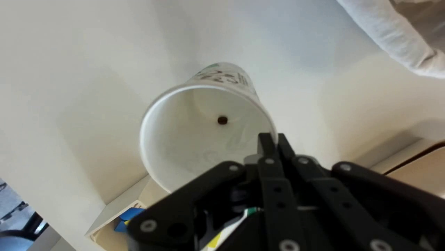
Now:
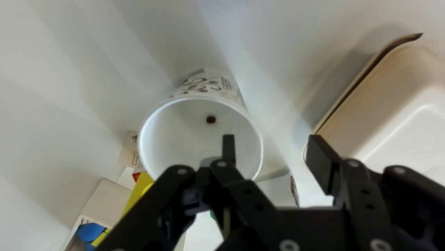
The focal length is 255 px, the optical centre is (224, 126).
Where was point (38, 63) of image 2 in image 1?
[141, 65]
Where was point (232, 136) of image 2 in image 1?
moved
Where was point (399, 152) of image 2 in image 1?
hidden
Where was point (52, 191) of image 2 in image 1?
[103, 167]
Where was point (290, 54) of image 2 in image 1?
[354, 118]
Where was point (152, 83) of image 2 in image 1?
hidden
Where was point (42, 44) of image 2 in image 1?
[152, 51]
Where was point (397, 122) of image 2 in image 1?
hidden
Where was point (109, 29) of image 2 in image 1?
[214, 57]
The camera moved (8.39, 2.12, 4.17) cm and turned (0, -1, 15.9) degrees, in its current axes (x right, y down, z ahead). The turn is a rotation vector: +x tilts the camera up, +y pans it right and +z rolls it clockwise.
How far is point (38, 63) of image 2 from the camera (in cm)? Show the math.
Match in image 1: (141, 65)
Lens distortion: small
Corrected for the turn = (141, 65) rotated by (0, 1, -15.9) degrees = (132, 90)
Shift in x = 132 - 38 = 94 px
Pixels from centre = 132 - 224 = -92 px
Depth = (focal length × move right - pixels from centre × move ahead) / shift = (255 × 8.39 - (-92) × 4.17) / 94 = (2139.45 - (-383.64)) / 94 = 2523.09 / 94 = 26.8 cm
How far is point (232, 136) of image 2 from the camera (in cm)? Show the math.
Match in image 1: it moved, so can't triangulate
Estimated depth ≈ 16.4 cm
